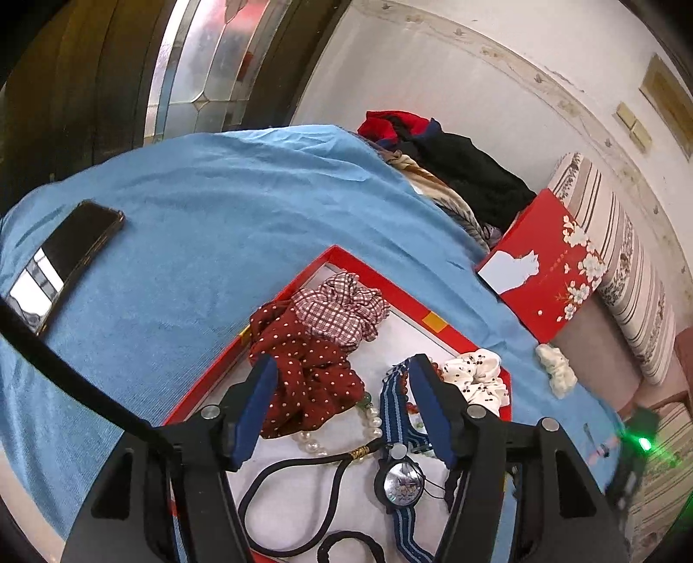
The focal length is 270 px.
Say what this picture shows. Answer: A black gripper with blue pads is held over an open red-edged box part containing hair accessories and a watch, on a surface covered with blue cloth.
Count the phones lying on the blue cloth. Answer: One phone
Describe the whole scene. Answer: A red-edged box part holding scrunchies, a beaded strand, dark cords and a watch with a striped strap sits on a blue cloth, with a black gripper with blue pads reaching over it. A phone lies on the cloth to the left, and a red floral box part stands near a pile of clothes at the back. Striped cushions are on the right, and a patterned glass window is at the upper left.
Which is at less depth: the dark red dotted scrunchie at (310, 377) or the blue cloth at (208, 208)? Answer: dark red dotted scrunchie
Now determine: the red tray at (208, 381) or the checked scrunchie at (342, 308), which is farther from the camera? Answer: checked scrunchie
